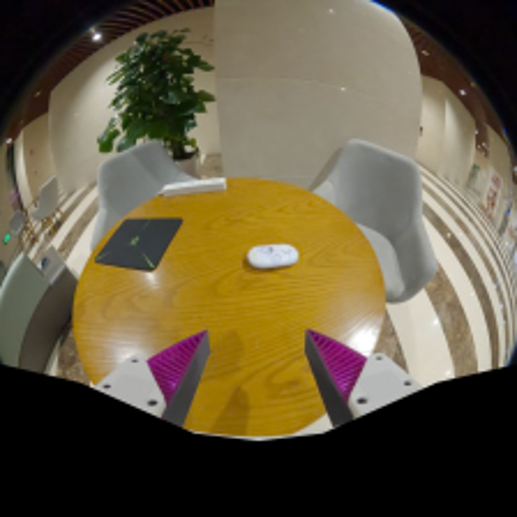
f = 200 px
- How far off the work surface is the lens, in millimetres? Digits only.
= 327
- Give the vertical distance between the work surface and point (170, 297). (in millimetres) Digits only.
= 0
